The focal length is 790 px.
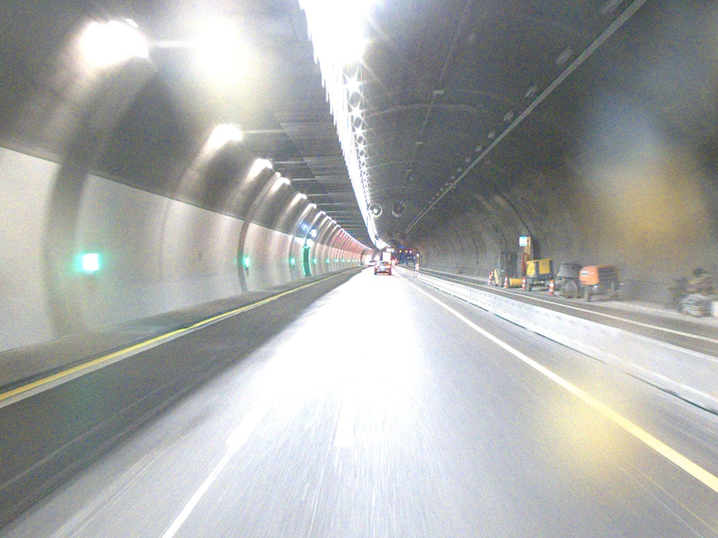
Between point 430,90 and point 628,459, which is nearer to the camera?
point 628,459

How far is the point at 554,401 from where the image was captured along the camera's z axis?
864 centimetres

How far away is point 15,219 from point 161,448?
315 inches

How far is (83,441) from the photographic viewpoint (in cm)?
672

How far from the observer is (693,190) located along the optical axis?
2565 cm

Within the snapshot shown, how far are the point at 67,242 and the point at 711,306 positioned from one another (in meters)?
17.2

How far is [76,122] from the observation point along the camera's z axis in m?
13.9

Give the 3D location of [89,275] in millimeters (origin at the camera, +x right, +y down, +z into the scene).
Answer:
(-5494, 126, 16393)

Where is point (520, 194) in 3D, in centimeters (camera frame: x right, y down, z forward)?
(1016, -446, 4947)

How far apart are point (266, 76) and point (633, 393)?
10.5m

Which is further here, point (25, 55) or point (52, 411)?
point (25, 55)

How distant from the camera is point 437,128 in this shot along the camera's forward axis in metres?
41.3

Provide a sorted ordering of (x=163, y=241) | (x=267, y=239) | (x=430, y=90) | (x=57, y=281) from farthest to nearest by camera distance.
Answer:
(x=267, y=239)
(x=430, y=90)
(x=163, y=241)
(x=57, y=281)

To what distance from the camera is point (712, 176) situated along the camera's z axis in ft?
78.0

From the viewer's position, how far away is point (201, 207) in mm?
25653

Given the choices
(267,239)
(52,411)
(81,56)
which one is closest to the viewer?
(52,411)

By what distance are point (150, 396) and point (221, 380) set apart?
121cm

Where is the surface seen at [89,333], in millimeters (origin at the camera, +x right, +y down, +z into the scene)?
(-5164, 1173, 15431)

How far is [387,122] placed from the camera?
3826cm

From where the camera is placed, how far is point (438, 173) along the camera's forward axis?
60323 millimetres

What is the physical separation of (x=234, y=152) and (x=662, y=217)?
51.9 ft

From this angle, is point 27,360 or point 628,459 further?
point 27,360

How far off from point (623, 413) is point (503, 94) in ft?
80.6
